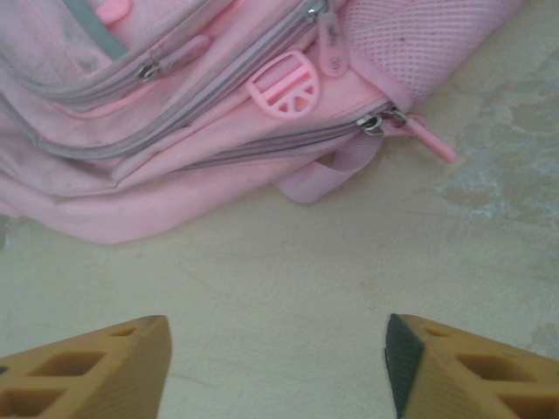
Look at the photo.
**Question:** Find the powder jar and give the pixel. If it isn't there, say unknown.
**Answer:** unknown

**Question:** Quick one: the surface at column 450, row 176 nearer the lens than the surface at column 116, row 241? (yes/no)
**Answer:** yes

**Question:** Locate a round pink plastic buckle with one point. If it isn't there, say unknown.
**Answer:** column 285, row 83

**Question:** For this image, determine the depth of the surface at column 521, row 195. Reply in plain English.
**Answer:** Roughly 0.170 metres from the viewpoint.

